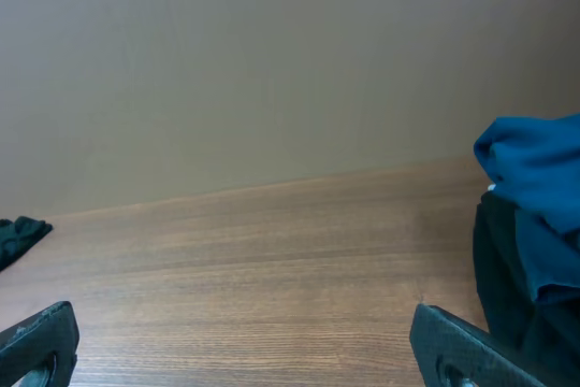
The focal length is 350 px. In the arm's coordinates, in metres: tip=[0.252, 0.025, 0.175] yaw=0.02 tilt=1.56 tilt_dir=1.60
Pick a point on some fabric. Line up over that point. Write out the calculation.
Fabric: at (536, 154)
Going straight down, the gripper lands: below the image
Offset right in the image ≈ 0.223 m
Offset up in the image ≈ 0.204 m
Image right, in the arm's axes = (cos(yaw), sin(yaw)) = (cos(0.02), sin(0.02)) = (1.000, 0.020)
Image up, in the arm's axes = (-sin(yaw), cos(yaw)) = (-0.020, 1.000)
Move = offset right × image right + offset up × image up = 0.223 × (1.000, 0.020) + 0.204 × (-0.020, 1.000) = (0.219, 0.208) m
New position = tip + move = (0.252, 0.025) + (0.219, 0.208) = (0.471, 0.233) m
Distance to move = √(0.219² + 0.208²) = 0.302 m
Lined up before moving (within 0.02 m)? 0.302 ≥ 0.02, so no
